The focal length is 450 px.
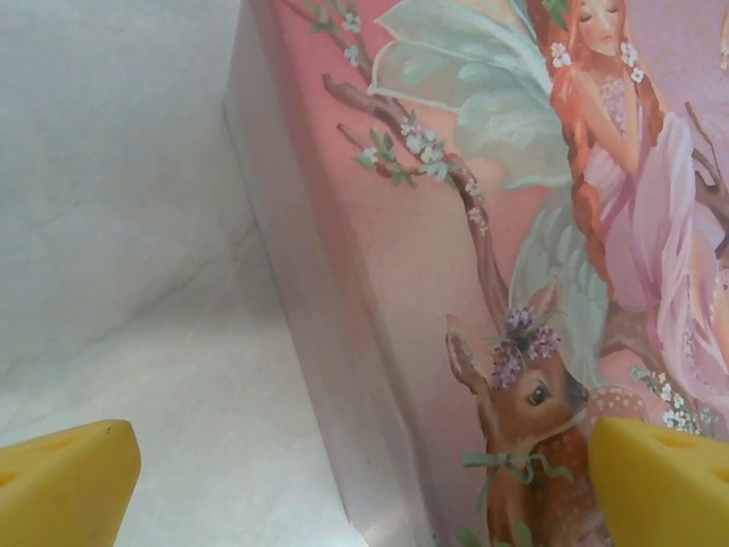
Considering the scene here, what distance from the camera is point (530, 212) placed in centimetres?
9.0

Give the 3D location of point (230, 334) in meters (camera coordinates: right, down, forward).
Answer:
(-0.043, 0.020, 0.151)

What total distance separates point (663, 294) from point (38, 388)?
0.557ft

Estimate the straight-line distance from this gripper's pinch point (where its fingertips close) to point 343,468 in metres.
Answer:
0.052

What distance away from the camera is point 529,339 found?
8.6 centimetres

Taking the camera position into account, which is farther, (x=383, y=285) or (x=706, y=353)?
(x=706, y=353)

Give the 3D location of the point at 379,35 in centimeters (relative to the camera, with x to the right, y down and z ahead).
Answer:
(0.4, -4.5, 8.3)

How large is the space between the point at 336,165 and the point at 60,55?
0.119 metres

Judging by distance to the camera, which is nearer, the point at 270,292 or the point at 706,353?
the point at 706,353

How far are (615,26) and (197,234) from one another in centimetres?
13.1

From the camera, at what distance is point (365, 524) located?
133mm

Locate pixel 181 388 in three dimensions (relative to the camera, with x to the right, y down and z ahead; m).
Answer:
(-0.057, 0.037, 0.144)

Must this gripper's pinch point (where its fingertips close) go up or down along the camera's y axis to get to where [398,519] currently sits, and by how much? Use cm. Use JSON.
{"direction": "down", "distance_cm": 1.8}

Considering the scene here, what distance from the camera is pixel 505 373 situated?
83 millimetres

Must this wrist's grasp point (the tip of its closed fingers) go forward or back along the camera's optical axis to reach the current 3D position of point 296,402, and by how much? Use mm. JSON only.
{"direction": "forward", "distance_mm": 64}

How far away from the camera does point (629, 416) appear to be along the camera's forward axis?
93mm

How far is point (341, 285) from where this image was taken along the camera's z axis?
3.44 inches

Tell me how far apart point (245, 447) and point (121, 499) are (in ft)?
0.207

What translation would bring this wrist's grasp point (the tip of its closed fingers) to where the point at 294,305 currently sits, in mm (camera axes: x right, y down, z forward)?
(-20, -26, 45)

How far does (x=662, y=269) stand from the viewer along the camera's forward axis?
0.103m

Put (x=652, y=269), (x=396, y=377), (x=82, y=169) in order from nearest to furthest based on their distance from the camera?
(x=396, y=377), (x=652, y=269), (x=82, y=169)

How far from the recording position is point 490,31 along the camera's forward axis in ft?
0.302

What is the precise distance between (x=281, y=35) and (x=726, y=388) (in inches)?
4.92

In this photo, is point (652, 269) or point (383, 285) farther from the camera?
point (652, 269)

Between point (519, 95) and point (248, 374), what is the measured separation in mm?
117

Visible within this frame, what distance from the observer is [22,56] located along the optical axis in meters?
0.135

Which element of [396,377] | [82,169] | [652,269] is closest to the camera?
[396,377]
